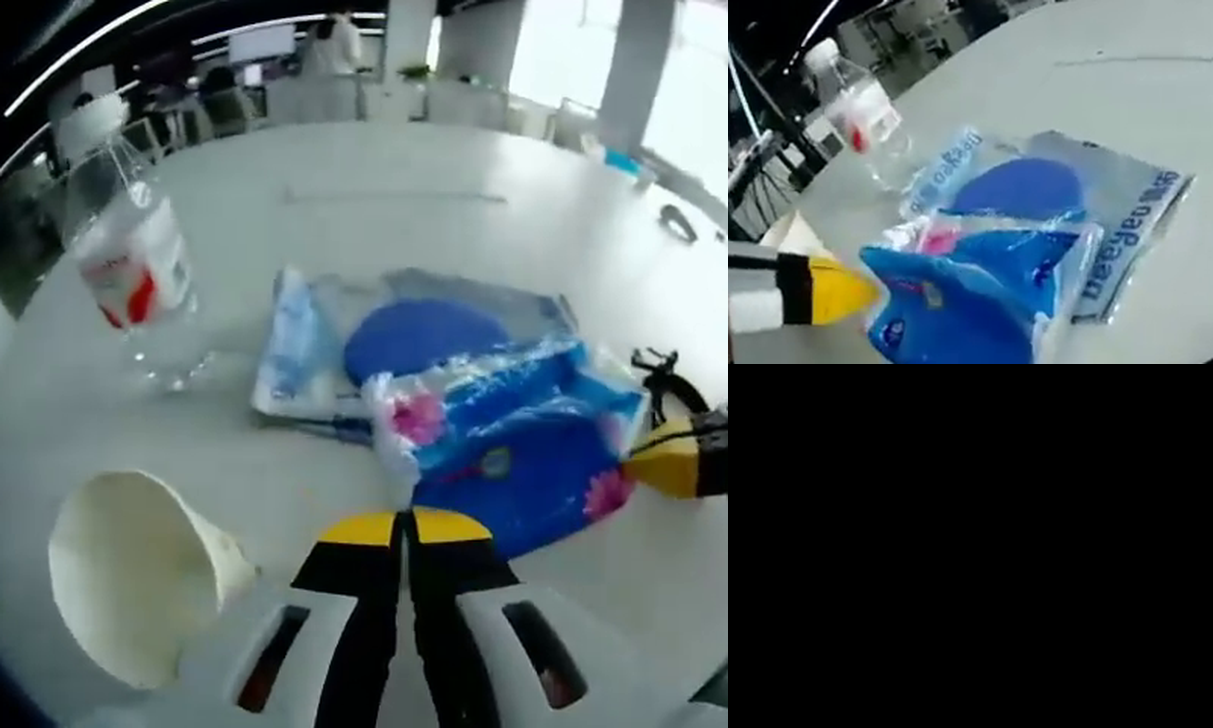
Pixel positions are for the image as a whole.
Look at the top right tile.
**Question:** The spot at pixel (859, 18) is how far from the camera in centimeters? Reply in plain English.
**Answer:** The camera is 510.9 cm from the spot at pixel (859, 18).

**Question:** Depth to the spot at pixel (1092, 338), please. Give it in centimeters. Reply in plain English.
**Answer:** That's 12.8 cm.

**Question:** If you stretched a string from the spot at pixel (859, 18) straight to the spot at pixel (806, 288), how long would it be in centimeters? Reply in plain English.
**Answer:** Close to 614.8 cm.

**Question:** Under 10 cm from the camera, the spot at pixel (1094, 137)? (yes/no)
**Answer:** no

**Question:** the depth at the spot at pixel (1038, 280) in centimeters? Reply in plain English.
**Answer:** Approximately 13.2 cm.

